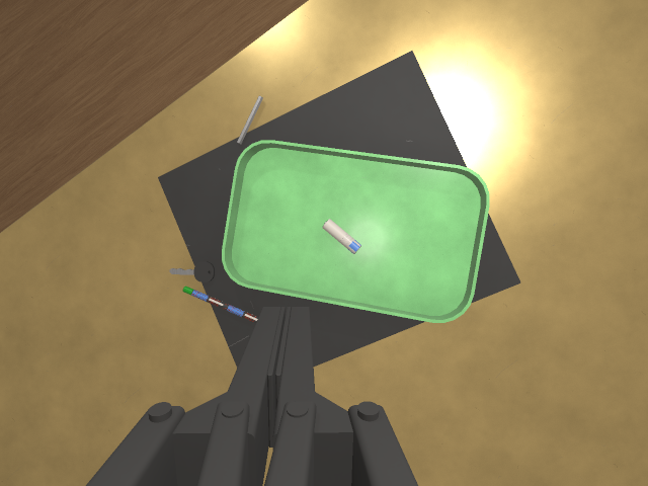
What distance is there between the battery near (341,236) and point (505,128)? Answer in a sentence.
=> From the battery near (341,236) to point (505,128) it is 9.0 inches.
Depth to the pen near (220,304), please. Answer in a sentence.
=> The camera is separated from the pen near (220,304) by 18.9 inches.
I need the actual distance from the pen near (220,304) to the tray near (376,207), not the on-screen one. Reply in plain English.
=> Straight-line distance, the pen near (220,304) to the tray near (376,207): 9.0 inches.
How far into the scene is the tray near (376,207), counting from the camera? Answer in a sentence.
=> The camera is separated from the tray near (376,207) by 18.1 inches.
